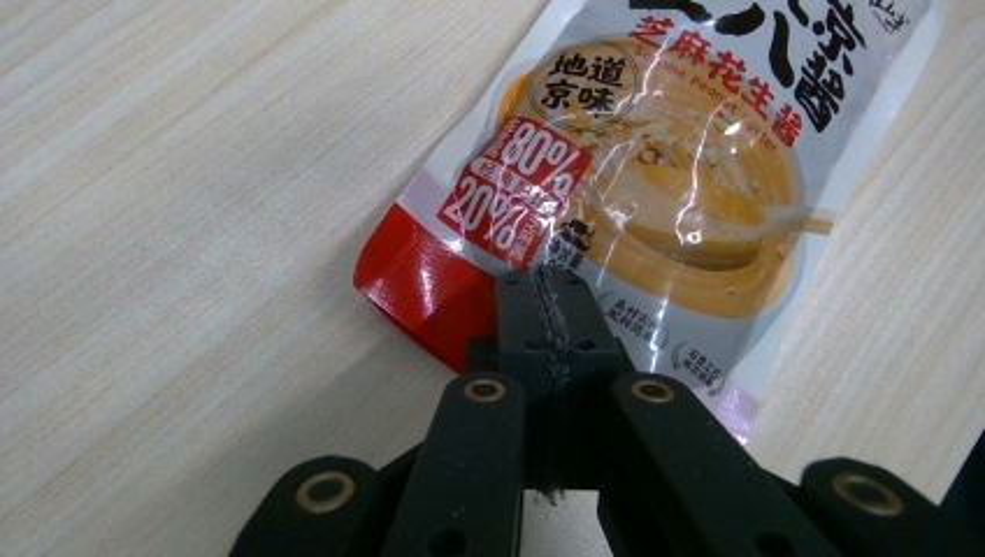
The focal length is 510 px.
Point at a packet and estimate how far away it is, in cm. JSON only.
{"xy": [646, 163], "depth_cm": 10.8}
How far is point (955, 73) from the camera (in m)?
0.149
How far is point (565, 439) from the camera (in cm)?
7.8
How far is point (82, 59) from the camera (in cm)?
11.3
